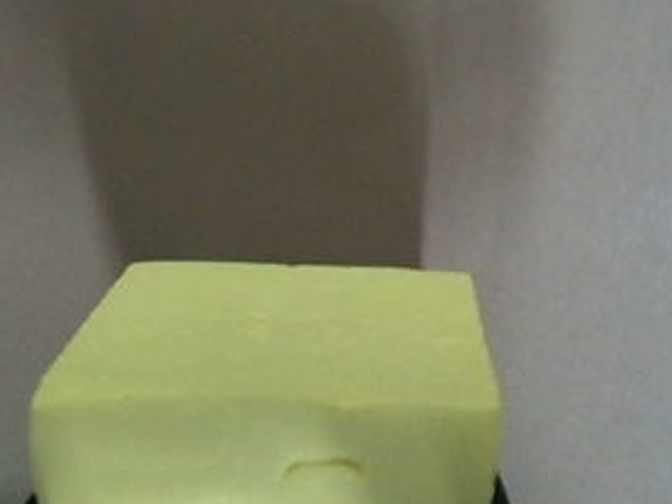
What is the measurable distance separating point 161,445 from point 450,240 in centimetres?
10.0

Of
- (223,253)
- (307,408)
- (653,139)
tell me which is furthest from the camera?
(223,253)

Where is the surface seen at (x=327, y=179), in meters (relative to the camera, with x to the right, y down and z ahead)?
(-0.002, -0.016, 0.208)

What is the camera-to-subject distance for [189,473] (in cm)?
12.6

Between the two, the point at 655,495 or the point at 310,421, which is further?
the point at 655,495

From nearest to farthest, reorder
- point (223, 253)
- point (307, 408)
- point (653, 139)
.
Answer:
1. point (307, 408)
2. point (653, 139)
3. point (223, 253)

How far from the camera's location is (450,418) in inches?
4.88

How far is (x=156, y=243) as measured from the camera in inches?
8.69

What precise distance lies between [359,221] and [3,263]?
3.42 inches

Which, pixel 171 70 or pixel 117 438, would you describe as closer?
pixel 117 438

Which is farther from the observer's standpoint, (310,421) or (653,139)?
(653,139)

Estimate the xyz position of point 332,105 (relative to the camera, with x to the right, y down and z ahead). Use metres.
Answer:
(-0.001, -0.031, 0.202)

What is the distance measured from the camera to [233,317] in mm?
150

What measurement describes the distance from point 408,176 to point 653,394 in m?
0.073

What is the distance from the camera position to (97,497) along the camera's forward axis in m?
0.127

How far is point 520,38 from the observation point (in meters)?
0.190

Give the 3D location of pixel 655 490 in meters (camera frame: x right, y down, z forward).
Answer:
(0.073, 0.054, 0.224)

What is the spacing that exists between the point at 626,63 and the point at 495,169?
0.034 m

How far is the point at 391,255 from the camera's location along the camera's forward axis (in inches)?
8.37

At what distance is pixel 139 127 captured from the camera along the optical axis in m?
0.211

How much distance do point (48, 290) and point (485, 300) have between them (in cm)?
10.3

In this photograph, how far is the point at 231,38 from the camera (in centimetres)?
20.0
